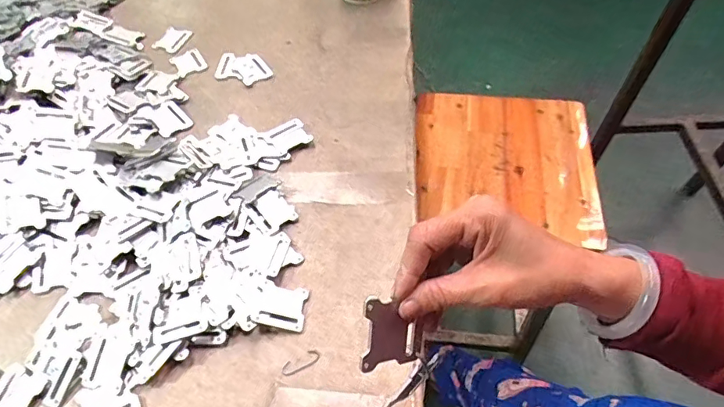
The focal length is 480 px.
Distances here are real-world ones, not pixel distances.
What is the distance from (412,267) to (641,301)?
0.147 meters

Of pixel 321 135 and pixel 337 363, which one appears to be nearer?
pixel 337 363

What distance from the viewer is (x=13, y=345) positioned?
18.37 inches

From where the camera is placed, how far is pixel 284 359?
17.67 inches

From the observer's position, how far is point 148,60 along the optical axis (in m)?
0.684

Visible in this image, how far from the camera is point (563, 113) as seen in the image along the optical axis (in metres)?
0.807

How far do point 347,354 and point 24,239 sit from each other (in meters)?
0.373

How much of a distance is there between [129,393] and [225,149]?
286 mm

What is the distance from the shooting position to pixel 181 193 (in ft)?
1.755

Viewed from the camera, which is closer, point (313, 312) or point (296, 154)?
point (313, 312)

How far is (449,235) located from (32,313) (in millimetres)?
448

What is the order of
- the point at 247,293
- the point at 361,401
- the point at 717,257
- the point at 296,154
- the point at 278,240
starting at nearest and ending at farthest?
the point at 361,401 < the point at 247,293 < the point at 278,240 < the point at 296,154 < the point at 717,257

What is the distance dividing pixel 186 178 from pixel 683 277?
48.4cm

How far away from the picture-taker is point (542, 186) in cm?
73.6

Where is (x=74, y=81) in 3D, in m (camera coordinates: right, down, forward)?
(-0.370, -0.157, 0.613)

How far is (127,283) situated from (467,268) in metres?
0.365

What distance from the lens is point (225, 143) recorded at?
0.589 meters

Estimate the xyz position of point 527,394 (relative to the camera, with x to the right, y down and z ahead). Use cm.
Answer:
(24.5, 28.2, 70.5)

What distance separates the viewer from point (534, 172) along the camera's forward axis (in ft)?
2.484

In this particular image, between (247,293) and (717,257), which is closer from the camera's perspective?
(247,293)

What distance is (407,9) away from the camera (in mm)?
721

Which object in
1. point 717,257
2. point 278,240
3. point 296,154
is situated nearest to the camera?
point 278,240

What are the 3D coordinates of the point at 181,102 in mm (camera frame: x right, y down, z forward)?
(-241, -136, 637)
